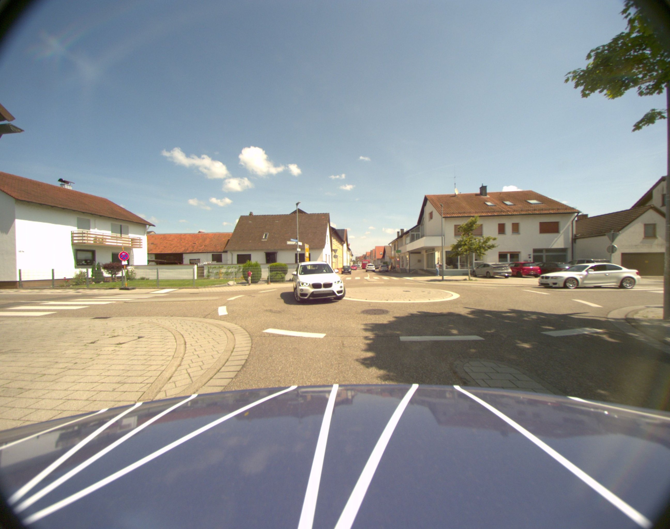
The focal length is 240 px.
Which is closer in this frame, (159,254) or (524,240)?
(524,240)

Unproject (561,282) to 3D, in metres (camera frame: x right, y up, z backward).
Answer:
(12.61, -0.85, -13.20)

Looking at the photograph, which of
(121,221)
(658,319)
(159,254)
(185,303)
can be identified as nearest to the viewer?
(658,319)

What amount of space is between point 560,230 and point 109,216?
1784 inches

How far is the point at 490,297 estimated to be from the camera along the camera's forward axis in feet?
36.1

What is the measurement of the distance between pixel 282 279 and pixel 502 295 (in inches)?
583

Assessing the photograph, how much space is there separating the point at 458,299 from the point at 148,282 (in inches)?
939

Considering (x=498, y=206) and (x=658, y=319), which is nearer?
(x=658, y=319)

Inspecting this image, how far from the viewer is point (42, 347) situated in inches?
189

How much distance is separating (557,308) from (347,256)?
62.1 metres

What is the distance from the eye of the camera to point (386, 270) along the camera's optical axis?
154ft

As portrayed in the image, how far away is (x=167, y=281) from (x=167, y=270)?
3.47 m

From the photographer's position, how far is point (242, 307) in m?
9.15

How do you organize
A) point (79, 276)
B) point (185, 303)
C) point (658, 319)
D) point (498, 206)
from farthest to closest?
point (498, 206) > point (79, 276) > point (185, 303) > point (658, 319)

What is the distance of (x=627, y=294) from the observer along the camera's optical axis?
38.4 ft

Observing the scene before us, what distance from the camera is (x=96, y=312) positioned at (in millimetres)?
8766

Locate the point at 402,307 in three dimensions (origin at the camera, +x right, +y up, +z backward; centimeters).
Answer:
(243, -148, -869)

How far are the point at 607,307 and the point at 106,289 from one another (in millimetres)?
26361

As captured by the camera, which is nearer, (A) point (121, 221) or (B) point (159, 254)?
(A) point (121, 221)

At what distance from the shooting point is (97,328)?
6.49 metres

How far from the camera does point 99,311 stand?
29.7 ft

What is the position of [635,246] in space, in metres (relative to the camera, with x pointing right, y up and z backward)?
(26.75, 1.84, -21.03)

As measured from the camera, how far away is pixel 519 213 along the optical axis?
82.8ft
